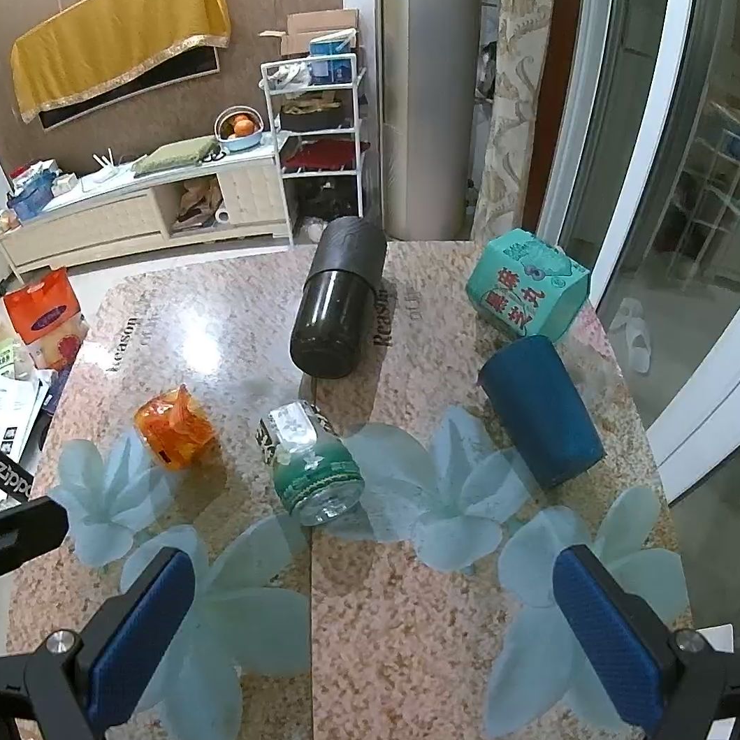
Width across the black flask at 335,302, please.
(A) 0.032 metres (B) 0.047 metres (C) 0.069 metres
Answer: C
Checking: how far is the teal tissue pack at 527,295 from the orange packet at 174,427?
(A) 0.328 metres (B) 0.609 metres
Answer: A
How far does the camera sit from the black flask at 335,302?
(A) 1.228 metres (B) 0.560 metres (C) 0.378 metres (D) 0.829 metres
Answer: C
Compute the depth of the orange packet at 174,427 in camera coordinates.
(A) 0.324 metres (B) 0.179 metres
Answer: A
